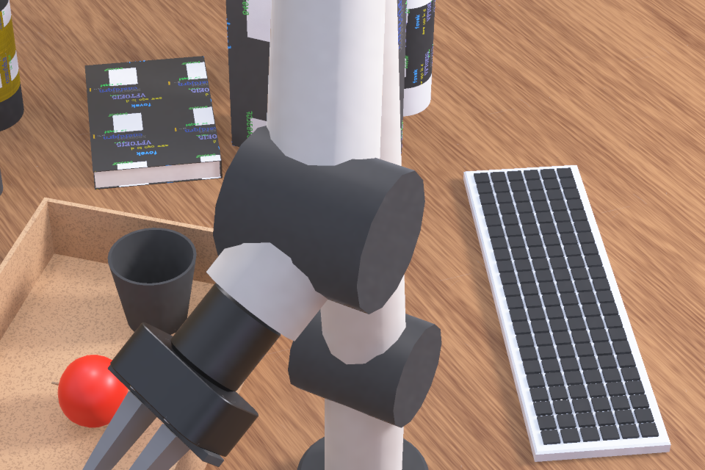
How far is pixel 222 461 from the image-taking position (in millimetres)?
1078

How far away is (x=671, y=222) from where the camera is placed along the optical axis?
6.309ft

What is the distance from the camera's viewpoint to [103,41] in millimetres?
2186

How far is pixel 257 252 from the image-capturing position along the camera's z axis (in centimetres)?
105.9

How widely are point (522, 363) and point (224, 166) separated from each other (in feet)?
1.507

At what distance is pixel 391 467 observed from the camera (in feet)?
5.077

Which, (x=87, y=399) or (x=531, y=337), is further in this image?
(x=531, y=337)

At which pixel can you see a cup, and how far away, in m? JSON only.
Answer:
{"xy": [152, 266], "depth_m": 1.793}

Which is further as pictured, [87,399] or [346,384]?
[87,399]

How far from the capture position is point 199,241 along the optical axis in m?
1.800

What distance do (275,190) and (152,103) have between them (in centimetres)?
101.4

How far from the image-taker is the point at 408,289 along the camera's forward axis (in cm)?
183.4

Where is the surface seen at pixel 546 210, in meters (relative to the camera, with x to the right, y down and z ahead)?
(0.213, -0.027, 1.911)

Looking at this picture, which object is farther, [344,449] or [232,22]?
[232,22]

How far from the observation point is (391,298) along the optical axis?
140.5cm

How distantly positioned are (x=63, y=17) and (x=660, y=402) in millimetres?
955

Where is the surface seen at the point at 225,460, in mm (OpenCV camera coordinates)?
(-120, 213, 1646)

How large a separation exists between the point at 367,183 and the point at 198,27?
1.209 meters
